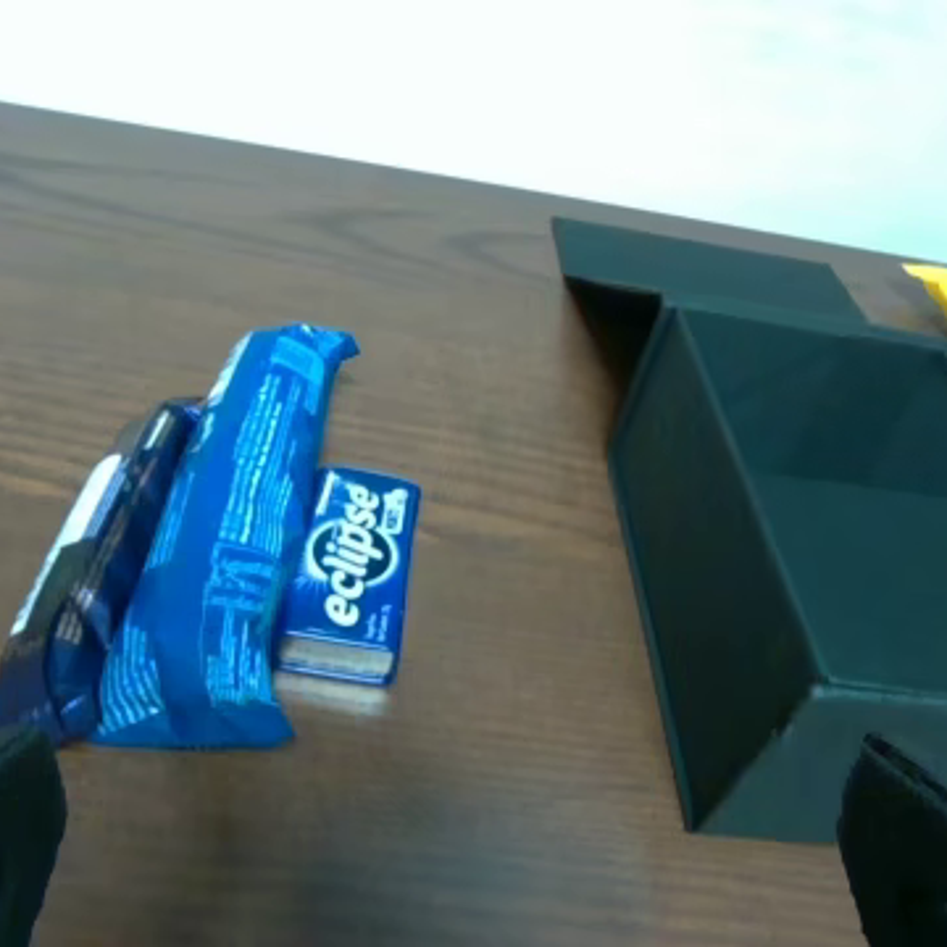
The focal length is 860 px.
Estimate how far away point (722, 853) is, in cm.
25.8
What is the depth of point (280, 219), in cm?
50.4
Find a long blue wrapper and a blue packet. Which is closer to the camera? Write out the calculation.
Long blue wrapper: pixel (185, 682), depth ≈ 23.3 cm
Blue packet: pixel (343, 619), depth ≈ 26.8 cm
Compare the depths: 23.3 < 26.8
Closer to the camera: long blue wrapper
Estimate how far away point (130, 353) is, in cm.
38.5
